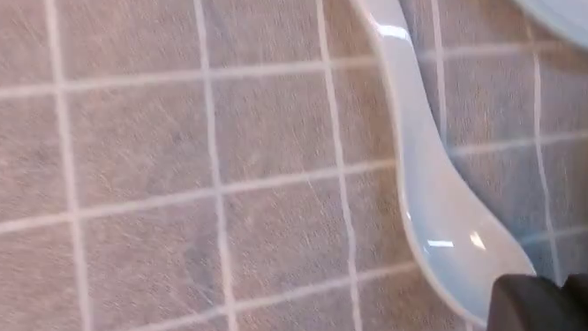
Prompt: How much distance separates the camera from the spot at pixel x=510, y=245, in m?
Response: It's roughly 0.298 metres from the lens.

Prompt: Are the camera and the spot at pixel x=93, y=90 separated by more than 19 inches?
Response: No.

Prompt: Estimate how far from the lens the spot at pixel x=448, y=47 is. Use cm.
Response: It's roughly 31.2 centimetres from the lens.

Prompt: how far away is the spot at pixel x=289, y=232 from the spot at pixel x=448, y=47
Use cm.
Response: I get 10.0 centimetres.

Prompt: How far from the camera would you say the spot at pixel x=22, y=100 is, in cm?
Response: I'd estimate 23.4 centimetres.

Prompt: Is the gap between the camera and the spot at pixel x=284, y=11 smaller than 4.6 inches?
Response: No.

